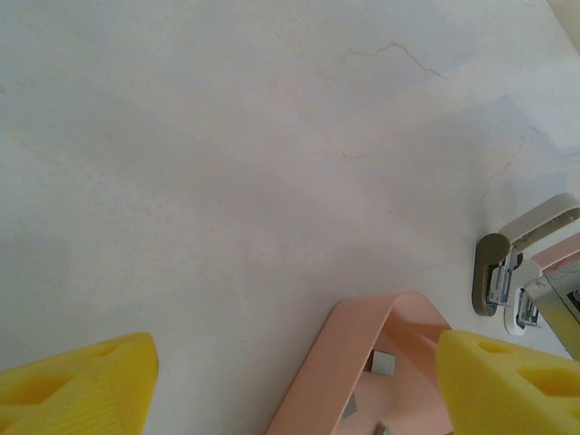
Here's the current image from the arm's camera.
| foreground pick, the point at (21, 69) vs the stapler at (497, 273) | point at (21, 69) |
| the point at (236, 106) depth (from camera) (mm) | 175 |
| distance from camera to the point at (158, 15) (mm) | 157 |
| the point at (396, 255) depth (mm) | 234 |
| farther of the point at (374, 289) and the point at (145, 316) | point at (374, 289) |
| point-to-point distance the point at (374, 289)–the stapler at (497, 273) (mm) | 133 |
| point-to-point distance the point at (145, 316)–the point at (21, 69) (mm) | 100 |
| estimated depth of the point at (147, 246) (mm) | 143 |
